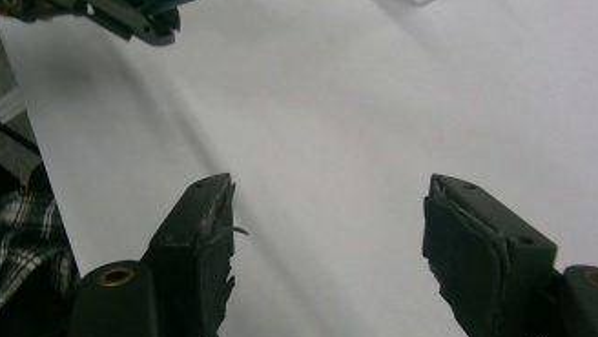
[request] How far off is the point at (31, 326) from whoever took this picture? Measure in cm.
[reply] 25.6 centimetres.
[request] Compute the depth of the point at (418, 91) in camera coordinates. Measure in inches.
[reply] 10.1 inches.
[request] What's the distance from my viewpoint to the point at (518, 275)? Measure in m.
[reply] 0.068 metres.
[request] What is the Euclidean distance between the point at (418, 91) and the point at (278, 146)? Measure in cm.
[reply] 9.6 centimetres.
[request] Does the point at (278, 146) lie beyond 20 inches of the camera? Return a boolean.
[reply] False
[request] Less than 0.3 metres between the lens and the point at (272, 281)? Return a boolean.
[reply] True
